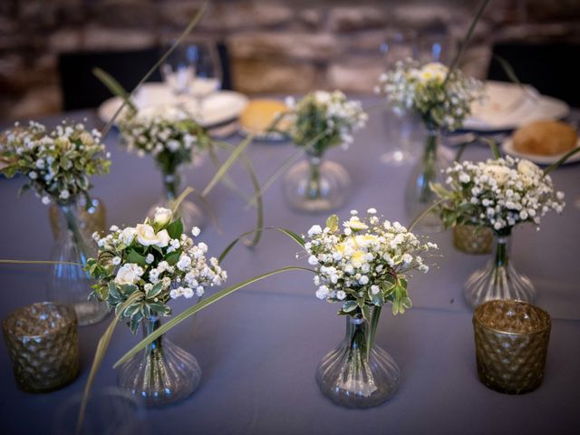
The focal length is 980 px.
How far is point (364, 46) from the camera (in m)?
2.29
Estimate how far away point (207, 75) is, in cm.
155.6
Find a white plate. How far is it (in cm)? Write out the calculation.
Pixel: (165, 99)
Edge pixels: (103, 102), (245, 106)
Apparent size = sqrt((245 - 103)**2 + (106 - 102)**2) = 142 px
Actual size ~ 24.8 cm
Depth = focal length * actual size / apparent size = 980 * 24.8 / 142 = 171.2 cm
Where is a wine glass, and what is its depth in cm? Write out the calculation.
Pixel: (391, 113)
Edge pixels: (398, 164), (399, 31)
Apparent size = sqrt((399 - 398)**2 + (164 - 31)**2) = 133 px
Actual size ~ 20.9 cm
Depth = focal length * actual size / apparent size = 980 * 20.9 / 133 = 154.0 cm
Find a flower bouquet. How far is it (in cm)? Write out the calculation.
Pixel: (149, 296)
Edge pixels: (147, 218), (161, 405)
Apparent size = sqrt((161 - 147)**2 + (405 - 218)**2) = 188 px
Actual size ~ 17.7 cm
Depth = focal length * actual size / apparent size = 980 * 17.7 / 188 = 92.3 cm
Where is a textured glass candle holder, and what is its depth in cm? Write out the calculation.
Pixel: (511, 344)
Edge pixels: (507, 300), (514, 393)
Apparent size = sqrt((514 - 507)**2 + (393 - 300)**2) = 93 px
Actual size ~ 9.1 cm
Depth = focal length * actual size / apparent size = 980 * 9.1 / 93 = 95.9 cm
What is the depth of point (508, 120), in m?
1.58
